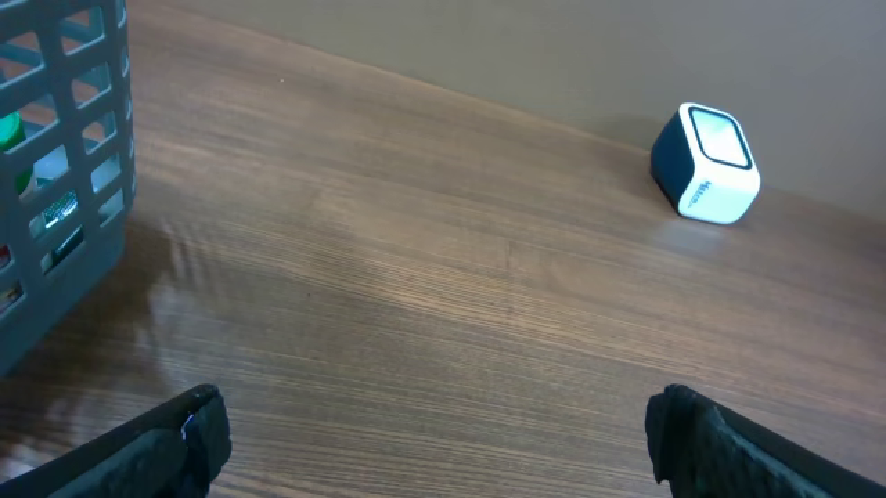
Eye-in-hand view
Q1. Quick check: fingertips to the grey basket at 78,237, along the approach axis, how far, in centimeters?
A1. 13

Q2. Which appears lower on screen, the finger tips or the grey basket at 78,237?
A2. the finger tips

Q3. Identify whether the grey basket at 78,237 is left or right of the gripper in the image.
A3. left

